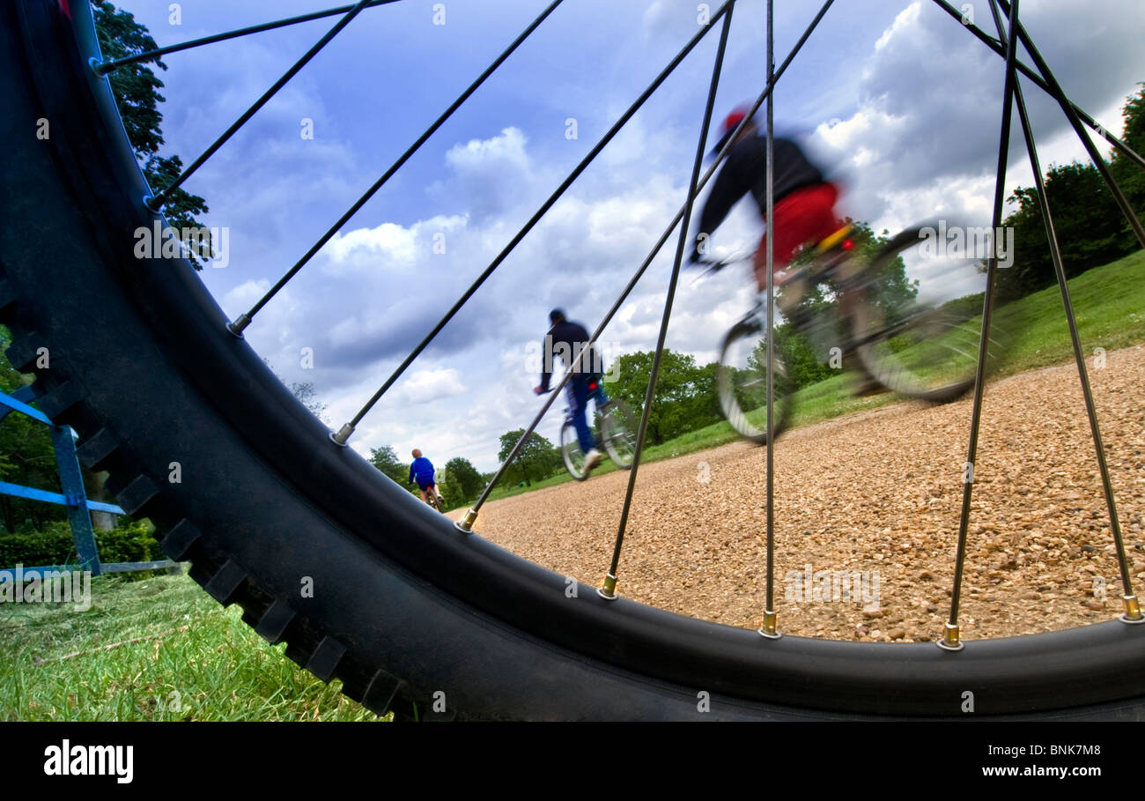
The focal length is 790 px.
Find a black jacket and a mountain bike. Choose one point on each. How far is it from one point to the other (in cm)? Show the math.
Black jacket: at (755, 179), depth ≈ 289.2 cm
Mountain bike: at (852, 335), depth ≈ 342.7 cm
Difference in the image plane ≈ 76.0 cm
Depth difference = 342.7 − 289.2 = 53.5 cm
Distance = √(difference in the image plane² + depth difference²) = √(76.0² + 53.5²) = 92.9 cm
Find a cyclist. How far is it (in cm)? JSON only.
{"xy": [789, 208], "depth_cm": 298.9}
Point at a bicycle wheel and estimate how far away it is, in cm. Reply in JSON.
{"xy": [920, 328], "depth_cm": 340.0}
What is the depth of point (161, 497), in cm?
125.5
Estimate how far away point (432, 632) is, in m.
1.286
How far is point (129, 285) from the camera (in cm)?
127.0
